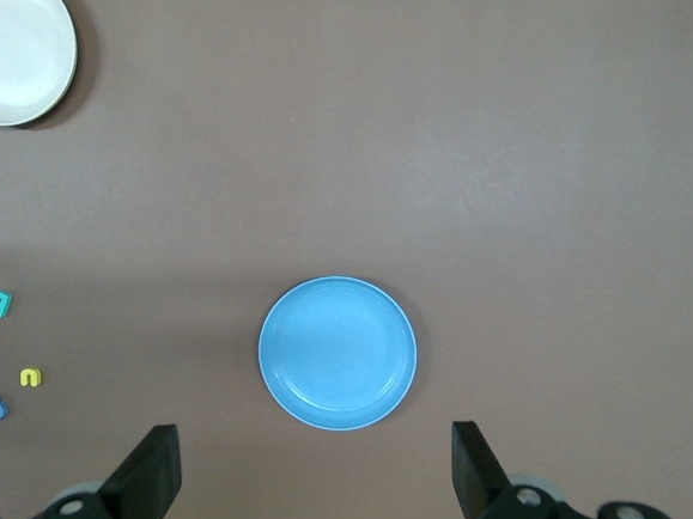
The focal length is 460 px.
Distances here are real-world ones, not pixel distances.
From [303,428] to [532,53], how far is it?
55.3 centimetres

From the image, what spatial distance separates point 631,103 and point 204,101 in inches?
20.57

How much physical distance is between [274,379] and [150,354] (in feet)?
0.581

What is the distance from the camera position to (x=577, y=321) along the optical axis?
1.878 feet

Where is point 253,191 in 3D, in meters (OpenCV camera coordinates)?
(-0.119, -0.086, 0.592)

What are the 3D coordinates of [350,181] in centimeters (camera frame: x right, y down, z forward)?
(0.5, -9.8, 58.1)

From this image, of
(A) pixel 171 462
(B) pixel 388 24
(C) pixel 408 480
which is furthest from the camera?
(C) pixel 408 480

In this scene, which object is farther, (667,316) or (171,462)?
(667,316)

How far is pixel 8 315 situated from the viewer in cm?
63.3

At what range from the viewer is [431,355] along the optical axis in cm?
59.1

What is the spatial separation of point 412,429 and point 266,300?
0.254 meters

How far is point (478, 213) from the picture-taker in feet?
1.877

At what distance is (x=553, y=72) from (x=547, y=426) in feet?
1.442

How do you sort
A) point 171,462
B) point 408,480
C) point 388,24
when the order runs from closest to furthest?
point 171,462, point 388,24, point 408,480

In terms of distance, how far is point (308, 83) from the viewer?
0.575 meters

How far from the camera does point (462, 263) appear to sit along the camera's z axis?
57.9 cm

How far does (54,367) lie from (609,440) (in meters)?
0.744

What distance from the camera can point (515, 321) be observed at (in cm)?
57.9

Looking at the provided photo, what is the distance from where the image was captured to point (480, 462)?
12.0 centimetres

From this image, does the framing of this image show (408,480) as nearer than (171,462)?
No

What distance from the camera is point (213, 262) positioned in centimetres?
60.4

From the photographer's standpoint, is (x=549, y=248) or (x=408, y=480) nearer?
(x=549, y=248)

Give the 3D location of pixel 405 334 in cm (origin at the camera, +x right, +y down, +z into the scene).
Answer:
(7.3, 9.3, 57.7)
